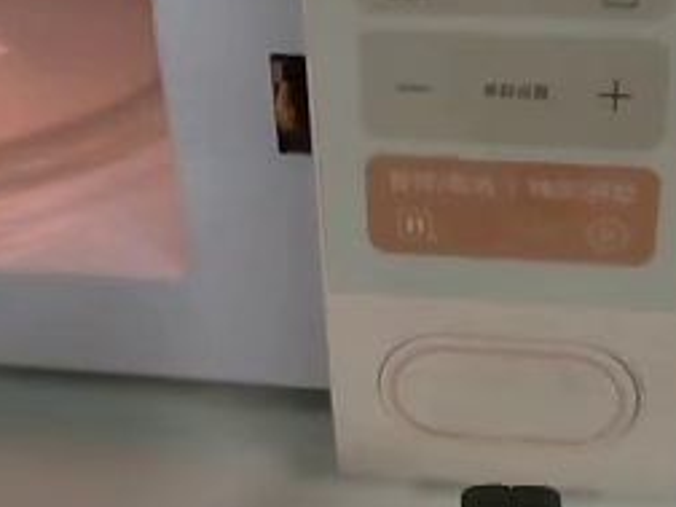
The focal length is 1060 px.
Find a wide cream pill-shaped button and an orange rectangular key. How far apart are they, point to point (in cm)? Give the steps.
Wide cream pill-shaped button: at (508, 390), depth: about 23.4 cm
Orange rectangular key: at (508, 213), depth: about 21.4 cm
Difference across the image: about 4.1 cm
Depth difference = 23.4 - 21.4 = 2.0 cm
Straight-line distance = sqrt(difference across the image^2 + depth difference^2) = sqrt(4.1^2 + 2.0^2) = 4.6 cm
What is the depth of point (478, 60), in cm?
20.0
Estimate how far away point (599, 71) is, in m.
0.198
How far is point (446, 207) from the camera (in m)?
0.215
